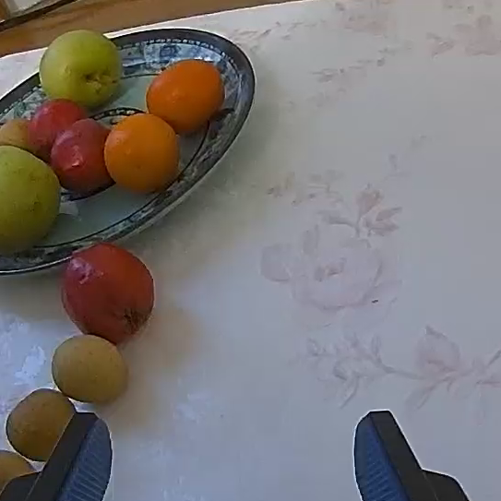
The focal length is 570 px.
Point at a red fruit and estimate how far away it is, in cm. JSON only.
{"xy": [103, 285], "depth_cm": 18.4}
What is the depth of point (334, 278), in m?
0.194
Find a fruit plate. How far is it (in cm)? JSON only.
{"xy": [88, 227], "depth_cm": 23.7}
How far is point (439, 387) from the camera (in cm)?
16.0
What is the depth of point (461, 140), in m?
0.215
